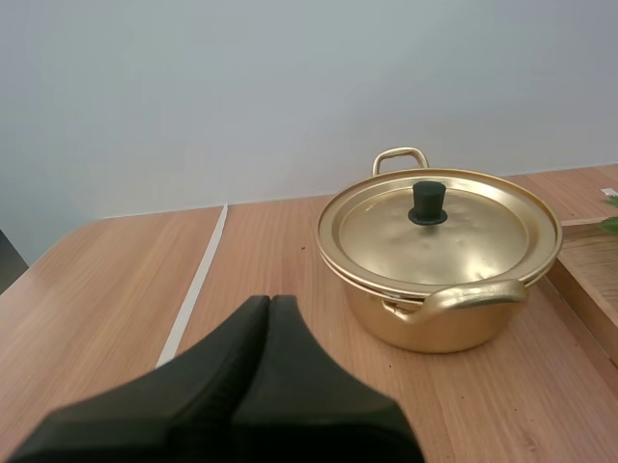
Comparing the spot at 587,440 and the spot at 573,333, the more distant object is the spot at 573,333.
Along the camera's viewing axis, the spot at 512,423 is 21.9 cm out.
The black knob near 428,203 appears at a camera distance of 26.2 cm.
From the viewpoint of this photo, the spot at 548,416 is 22.0 cm away.
